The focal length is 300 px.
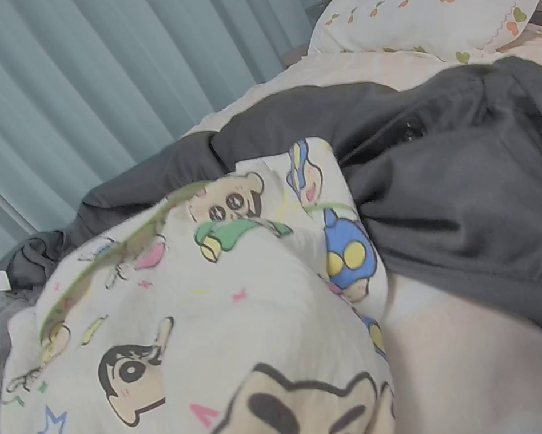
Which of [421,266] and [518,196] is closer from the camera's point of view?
[518,196]

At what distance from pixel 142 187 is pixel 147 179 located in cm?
1.0

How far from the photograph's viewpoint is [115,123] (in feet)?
3.913

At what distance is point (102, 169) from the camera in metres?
1.241

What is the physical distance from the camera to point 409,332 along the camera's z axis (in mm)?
114

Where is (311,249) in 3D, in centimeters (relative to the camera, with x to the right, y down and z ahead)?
(1.8, 1.4, 13.2)

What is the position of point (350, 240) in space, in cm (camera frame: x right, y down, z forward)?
(3.7, 1.0, 13.6)

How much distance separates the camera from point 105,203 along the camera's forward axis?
0.312 meters

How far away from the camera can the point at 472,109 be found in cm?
12.3

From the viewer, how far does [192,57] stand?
1.181 meters

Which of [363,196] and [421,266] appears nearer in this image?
[421,266]

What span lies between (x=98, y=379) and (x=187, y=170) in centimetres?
21.9

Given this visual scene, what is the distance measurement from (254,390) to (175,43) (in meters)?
1.364

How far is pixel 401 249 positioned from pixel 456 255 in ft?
0.099

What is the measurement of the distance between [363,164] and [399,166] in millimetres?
45

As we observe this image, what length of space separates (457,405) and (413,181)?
0.092 m

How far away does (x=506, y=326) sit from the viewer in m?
0.092

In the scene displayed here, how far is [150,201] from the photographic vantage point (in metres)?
0.307

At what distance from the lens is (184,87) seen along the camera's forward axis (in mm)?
1216

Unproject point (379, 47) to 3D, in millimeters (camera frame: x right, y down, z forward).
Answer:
(199, -342, 548)

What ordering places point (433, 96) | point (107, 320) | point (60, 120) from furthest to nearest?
point (60, 120) → point (433, 96) → point (107, 320)

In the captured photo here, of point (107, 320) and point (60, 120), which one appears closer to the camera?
point (107, 320)

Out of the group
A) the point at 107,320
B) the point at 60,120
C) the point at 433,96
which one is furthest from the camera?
the point at 60,120
